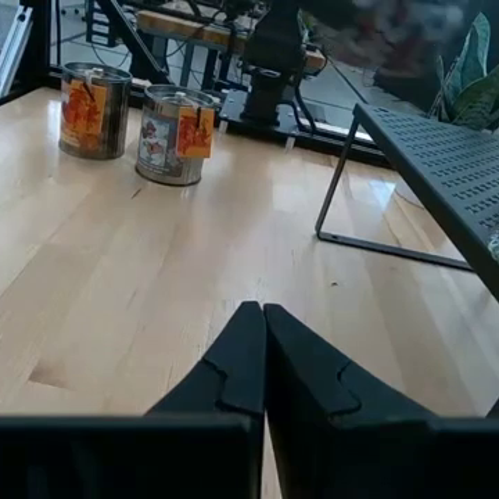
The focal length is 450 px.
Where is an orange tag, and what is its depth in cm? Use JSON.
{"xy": [194, 126], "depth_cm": 45.7}
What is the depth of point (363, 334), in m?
0.346
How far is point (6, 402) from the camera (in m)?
0.233
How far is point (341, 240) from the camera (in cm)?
46.7
